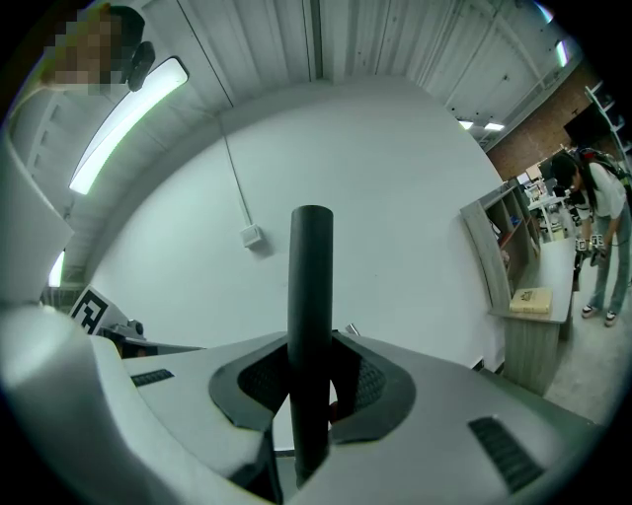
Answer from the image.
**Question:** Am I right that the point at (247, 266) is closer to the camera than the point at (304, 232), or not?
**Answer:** no

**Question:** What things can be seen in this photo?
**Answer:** A dark upright pole, pale machine panels, a white wall, ceiling lights, a grey shelf unit, a desk with a yellowish object on it, a black-and-white square marker, and people.

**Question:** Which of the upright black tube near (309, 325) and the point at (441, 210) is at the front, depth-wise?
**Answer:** The upright black tube near (309, 325), by the look of it.

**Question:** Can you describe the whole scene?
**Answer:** A wide fisheye view shows an indoor workspace with a white wall and a pale ribbed ceiling with bright lights. A dark pole rises from pale machine panels in the foreground. On the right, a person with long dark hair leans forward near a desk and shelf unit, and a pixelated face appears at the upper left.

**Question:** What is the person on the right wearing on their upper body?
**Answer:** A white top

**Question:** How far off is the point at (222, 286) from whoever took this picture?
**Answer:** 64.6 cm, roughly.

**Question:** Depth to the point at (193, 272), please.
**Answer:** Around 65.7 cm.

